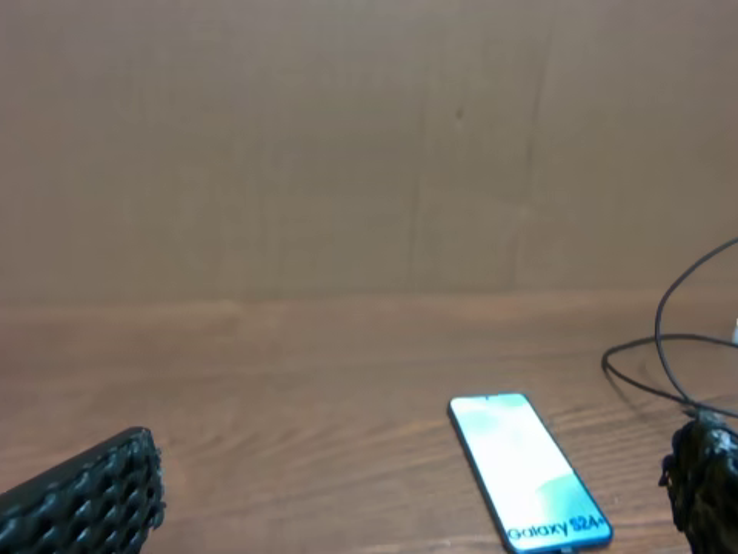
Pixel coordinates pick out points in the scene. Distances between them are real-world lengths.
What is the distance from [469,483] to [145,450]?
329 millimetres

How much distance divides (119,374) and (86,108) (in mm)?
281

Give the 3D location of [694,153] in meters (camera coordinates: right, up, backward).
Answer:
(0.445, 0.169, -0.652)

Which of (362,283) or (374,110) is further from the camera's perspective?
(362,283)

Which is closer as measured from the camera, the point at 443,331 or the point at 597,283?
the point at 443,331

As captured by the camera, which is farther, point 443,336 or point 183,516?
point 443,336

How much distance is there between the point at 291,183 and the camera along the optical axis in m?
0.599

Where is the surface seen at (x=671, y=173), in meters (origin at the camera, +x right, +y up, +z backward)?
(0.416, 0.143, -0.658)

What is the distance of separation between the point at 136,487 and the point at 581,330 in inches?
22.95

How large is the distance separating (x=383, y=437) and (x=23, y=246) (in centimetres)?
46.9

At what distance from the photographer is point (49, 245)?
0.591 metres

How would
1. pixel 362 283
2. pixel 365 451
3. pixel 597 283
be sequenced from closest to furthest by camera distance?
pixel 365 451
pixel 362 283
pixel 597 283

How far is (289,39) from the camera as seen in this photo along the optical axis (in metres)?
0.540

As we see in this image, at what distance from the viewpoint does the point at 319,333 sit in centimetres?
57.1

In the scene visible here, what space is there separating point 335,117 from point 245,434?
0.356 m

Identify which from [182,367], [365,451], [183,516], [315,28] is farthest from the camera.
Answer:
[315,28]

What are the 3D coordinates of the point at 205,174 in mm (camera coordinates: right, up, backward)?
(-185, 116, -582)

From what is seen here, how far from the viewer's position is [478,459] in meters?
0.384

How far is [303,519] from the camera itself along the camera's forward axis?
1.123 feet

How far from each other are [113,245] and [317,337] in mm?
265

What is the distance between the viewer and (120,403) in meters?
0.452

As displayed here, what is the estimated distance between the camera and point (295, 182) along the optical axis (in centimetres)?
60.0

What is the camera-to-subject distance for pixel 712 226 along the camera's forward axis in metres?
0.701
